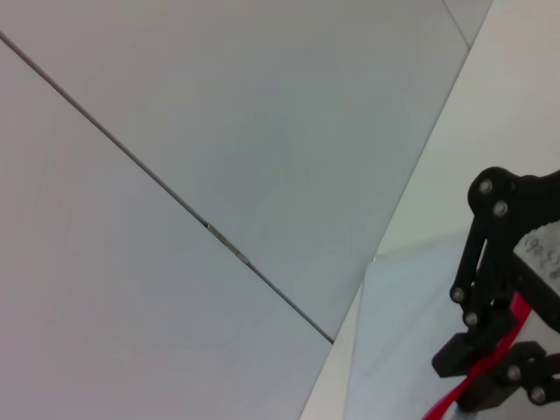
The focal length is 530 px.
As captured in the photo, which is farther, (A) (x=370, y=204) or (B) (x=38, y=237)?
(A) (x=370, y=204)

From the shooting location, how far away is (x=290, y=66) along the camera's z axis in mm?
436

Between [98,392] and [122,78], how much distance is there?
197mm

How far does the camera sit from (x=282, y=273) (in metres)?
0.43

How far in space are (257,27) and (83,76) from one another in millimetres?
147

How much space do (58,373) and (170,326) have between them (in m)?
0.08

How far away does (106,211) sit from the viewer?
13.19 inches

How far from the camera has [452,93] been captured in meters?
0.60

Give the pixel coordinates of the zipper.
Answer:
(477, 372)

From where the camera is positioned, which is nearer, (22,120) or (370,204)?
(22,120)

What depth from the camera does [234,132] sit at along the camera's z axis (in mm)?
400

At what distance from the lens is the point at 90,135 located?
1.077 ft

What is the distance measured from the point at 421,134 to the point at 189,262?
0.31m

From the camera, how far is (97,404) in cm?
33.2

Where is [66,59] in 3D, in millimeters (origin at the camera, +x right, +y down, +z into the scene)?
(-122, -91, 318)

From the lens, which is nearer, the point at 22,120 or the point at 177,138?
the point at 22,120

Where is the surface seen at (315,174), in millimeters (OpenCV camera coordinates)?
(36, -33, 458)

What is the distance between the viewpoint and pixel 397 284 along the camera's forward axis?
0.45m
